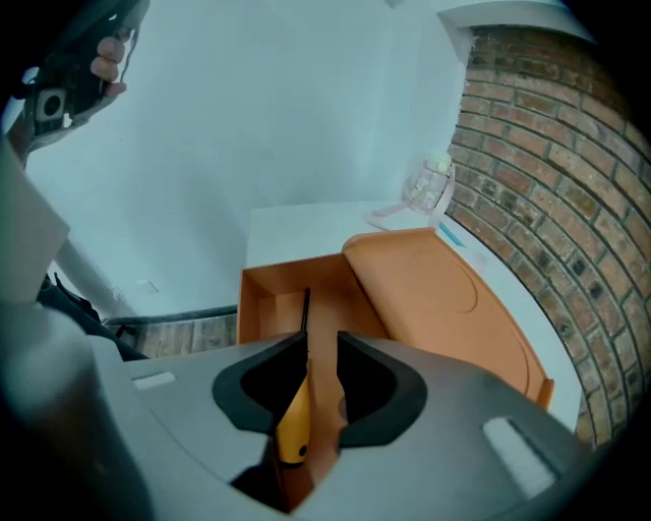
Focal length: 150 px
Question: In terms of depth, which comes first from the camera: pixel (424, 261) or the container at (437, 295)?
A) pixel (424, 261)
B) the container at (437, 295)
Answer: B

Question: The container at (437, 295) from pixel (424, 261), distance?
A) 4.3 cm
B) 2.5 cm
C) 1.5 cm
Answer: A

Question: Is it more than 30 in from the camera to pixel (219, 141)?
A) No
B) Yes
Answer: A

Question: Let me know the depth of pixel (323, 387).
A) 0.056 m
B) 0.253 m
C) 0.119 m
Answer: C

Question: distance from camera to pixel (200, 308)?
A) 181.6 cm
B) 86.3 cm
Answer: B

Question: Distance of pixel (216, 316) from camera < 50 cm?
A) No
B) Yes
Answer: A

